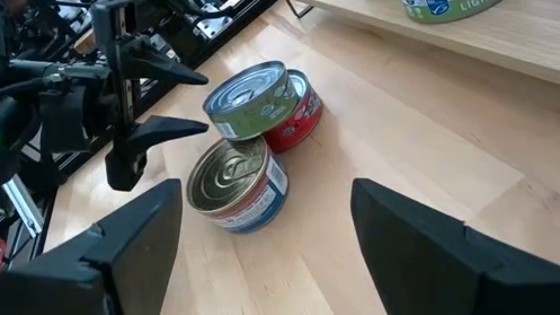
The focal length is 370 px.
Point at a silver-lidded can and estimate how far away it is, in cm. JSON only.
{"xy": [237, 186], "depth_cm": 30.1}
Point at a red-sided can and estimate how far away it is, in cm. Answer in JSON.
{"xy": [287, 134], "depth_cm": 34.2}
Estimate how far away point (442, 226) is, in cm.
7.3
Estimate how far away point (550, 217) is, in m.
0.194
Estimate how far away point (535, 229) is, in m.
0.194
